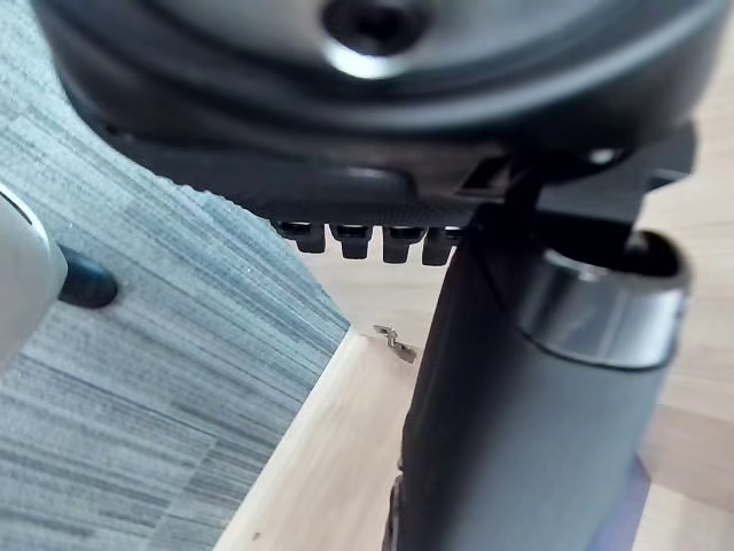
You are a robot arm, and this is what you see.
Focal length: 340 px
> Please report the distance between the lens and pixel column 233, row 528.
62 cm
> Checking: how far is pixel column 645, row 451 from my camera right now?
43 cm
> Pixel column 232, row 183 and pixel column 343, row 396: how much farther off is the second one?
61 cm
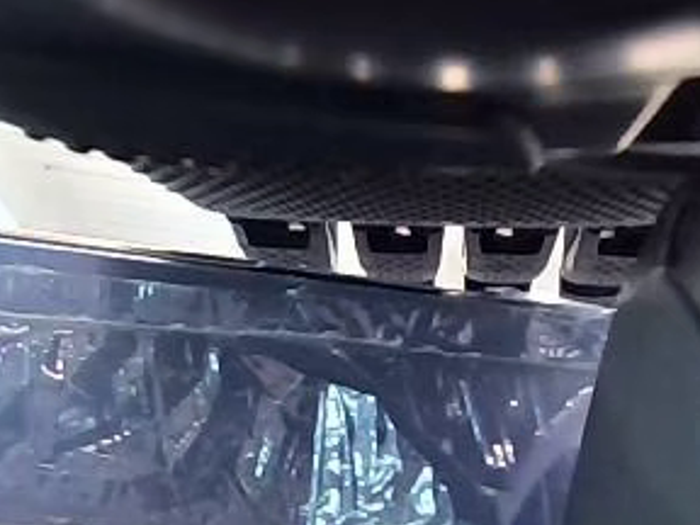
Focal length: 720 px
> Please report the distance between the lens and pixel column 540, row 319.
11 cm
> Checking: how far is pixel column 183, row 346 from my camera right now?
10 cm
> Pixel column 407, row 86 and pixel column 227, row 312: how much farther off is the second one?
5 cm
